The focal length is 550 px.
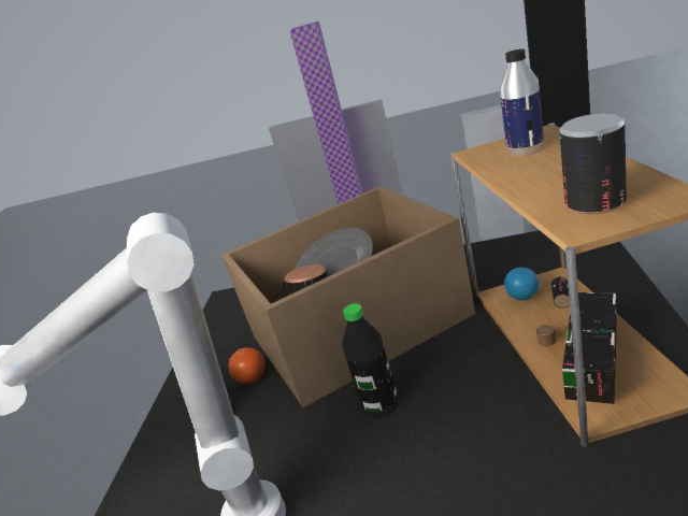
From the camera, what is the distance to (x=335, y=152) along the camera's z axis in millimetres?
2630

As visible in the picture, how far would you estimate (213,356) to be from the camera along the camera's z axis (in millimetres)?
693

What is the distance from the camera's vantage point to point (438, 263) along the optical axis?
3.465 ft

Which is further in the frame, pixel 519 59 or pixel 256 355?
pixel 256 355

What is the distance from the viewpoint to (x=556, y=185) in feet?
2.672

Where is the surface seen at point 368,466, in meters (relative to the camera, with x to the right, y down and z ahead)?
(0.038, 0.325, 0.868)

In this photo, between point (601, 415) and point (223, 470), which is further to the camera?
point (601, 415)

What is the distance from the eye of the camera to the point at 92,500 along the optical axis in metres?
1.956

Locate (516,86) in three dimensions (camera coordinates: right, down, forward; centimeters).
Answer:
(27.7, -27.5, 89.2)

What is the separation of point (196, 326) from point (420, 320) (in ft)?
1.758

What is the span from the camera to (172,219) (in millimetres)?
649

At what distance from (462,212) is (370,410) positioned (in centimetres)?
42.5

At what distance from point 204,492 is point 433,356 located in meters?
0.470

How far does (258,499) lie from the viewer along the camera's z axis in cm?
79.0

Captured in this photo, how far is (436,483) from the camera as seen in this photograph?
2.653 feet

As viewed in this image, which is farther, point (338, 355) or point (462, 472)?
point (338, 355)

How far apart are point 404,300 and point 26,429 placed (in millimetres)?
2163
